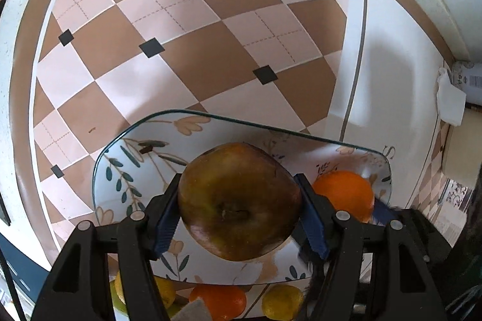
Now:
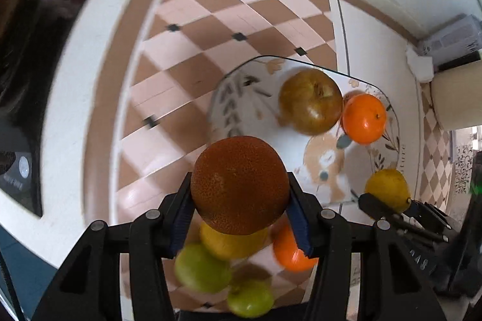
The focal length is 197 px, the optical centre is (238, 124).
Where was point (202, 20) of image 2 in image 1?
[100, 19]
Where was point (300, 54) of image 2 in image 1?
[263, 81]
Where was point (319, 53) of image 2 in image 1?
[302, 79]
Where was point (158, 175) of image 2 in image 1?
[77, 221]
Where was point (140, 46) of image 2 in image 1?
[36, 71]
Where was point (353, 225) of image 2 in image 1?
on the gripper
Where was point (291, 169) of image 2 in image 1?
hidden
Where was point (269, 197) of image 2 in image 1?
moved
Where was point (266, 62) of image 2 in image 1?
[174, 121]
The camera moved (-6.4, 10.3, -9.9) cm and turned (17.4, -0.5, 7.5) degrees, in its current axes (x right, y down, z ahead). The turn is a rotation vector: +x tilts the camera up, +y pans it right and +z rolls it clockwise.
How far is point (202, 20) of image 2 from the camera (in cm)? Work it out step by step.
Same point in image 1: (100, 19)
Lens distortion: too large to triangulate
Depth by eye ≈ 22.2 cm
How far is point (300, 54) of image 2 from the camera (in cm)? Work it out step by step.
Same point in image 1: (263, 81)
Lens distortion: too large to triangulate
Depth by eye ≈ 24.1 cm
